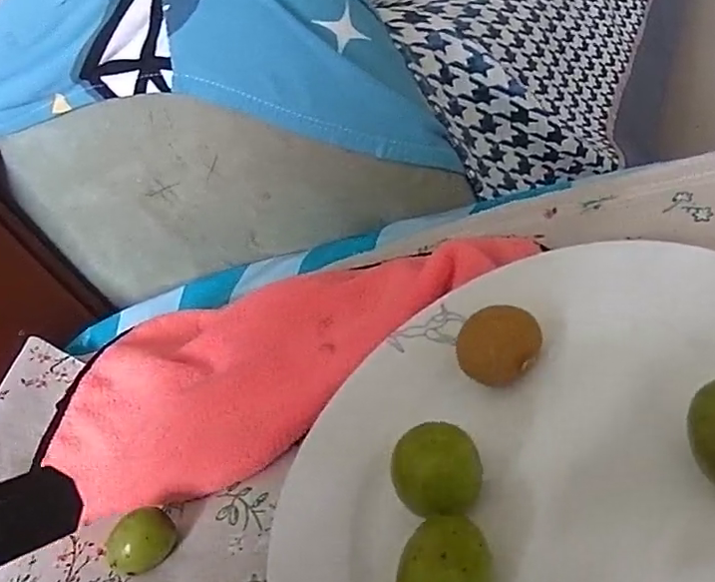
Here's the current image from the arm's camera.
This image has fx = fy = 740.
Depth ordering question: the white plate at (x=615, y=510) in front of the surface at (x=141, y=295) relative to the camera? Yes
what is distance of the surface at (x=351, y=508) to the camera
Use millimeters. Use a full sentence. The surface at (x=351, y=508) lies at roughly 257 millimeters from the camera.
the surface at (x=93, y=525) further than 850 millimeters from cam No
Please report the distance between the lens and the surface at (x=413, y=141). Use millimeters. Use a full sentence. From where the picture was taken, the surface at (x=413, y=141) is about 399 millimeters away.
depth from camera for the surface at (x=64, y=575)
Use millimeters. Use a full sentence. From the lens, the surface at (x=64, y=575) is about 346 millimeters away.
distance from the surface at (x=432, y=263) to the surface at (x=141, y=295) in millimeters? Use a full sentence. The distance from the surface at (x=432, y=263) to the surface at (x=141, y=295) is 327 millimeters.
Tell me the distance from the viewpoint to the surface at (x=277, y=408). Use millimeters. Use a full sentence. The surface at (x=277, y=408) sits 316 millimeters from the camera.
